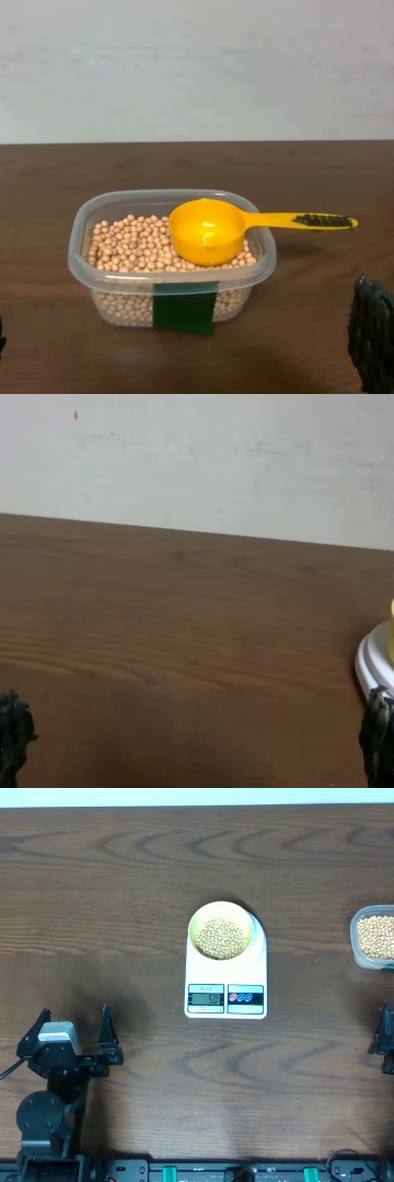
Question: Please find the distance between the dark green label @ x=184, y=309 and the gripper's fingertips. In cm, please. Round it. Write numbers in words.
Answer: Eighteen centimetres.

